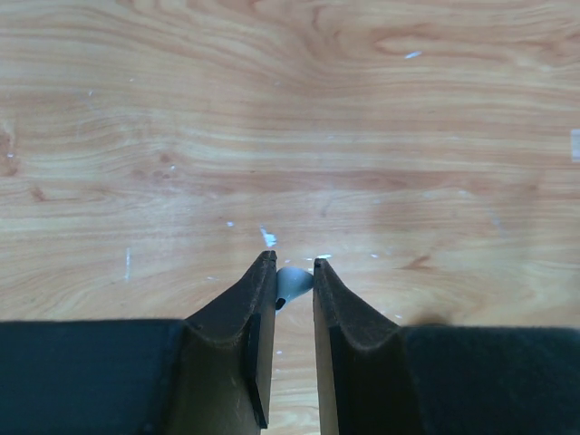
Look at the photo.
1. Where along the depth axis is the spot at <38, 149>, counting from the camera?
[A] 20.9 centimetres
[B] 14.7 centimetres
A
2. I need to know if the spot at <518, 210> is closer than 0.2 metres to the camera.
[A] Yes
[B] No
B
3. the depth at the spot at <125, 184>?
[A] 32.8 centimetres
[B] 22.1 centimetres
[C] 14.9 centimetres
B
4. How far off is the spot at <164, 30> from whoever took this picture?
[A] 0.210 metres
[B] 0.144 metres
A
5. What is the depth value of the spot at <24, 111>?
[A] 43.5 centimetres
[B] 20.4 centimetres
B
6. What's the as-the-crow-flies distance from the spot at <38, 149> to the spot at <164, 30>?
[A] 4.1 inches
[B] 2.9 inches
A
